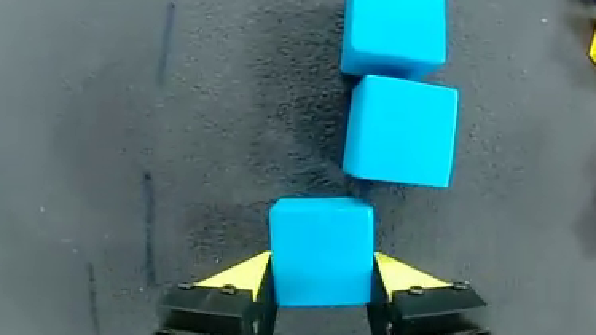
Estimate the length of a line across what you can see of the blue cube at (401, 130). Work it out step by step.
Physical size: about 2.9 cm
Endpoints: (395, 181), (408, 81)
Size in pixels = sqrt((408 - 395)^2 + (181 - 81)^2) = 101 px
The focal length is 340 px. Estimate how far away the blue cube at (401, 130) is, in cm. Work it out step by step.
Depth = focal length * physical size / size in pixels = 340 * 2.9 / 101 = 9.8 cm
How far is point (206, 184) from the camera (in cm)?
11.8
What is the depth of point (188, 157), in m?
0.118
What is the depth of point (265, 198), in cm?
11.9
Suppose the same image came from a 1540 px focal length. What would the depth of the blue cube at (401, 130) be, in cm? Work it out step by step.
Depth = focal length * physical size / size in pixels = 1540 * 2.9 / 101 = 44.2 cm
